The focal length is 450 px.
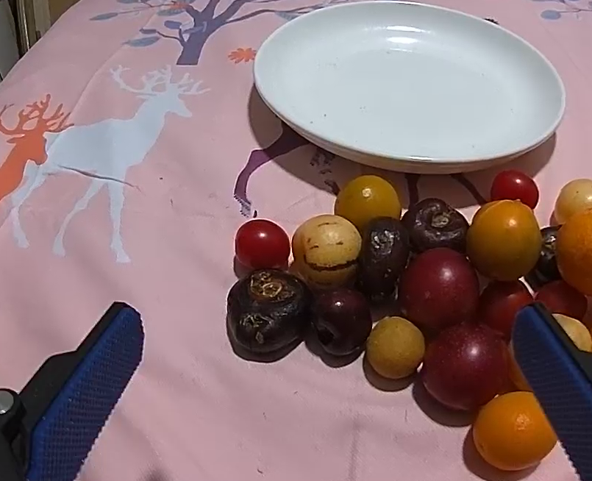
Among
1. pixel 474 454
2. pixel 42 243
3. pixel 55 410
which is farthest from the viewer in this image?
pixel 42 243

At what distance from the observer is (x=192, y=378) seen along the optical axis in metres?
0.212

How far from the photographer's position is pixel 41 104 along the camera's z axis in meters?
0.377

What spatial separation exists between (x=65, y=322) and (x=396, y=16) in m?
0.406

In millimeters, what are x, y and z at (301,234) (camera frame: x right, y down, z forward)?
(3, -3, 231)

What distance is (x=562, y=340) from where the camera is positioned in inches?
3.44

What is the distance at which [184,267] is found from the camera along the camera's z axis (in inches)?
10.21

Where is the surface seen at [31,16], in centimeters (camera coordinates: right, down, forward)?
(-97.7, -76.2, 128.1)

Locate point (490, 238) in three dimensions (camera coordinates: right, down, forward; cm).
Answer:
(9.0, 0.1, 19.6)

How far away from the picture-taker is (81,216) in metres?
0.287

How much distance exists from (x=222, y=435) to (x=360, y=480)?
0.064m

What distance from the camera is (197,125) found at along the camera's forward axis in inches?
13.69

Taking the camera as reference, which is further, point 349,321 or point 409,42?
point 409,42

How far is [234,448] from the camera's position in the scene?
0.188 metres

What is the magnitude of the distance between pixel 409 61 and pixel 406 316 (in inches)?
10.75

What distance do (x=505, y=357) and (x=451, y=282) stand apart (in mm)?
43

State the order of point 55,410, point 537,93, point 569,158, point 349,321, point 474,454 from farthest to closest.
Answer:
1. point 537,93
2. point 569,158
3. point 349,321
4. point 474,454
5. point 55,410

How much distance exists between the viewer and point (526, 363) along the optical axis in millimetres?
101

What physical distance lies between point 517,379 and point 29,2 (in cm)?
174.4

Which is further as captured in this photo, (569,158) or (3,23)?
(3,23)

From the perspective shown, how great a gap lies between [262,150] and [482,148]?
16.2 cm

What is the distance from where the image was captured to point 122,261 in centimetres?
26.1

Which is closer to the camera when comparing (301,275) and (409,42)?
(301,275)
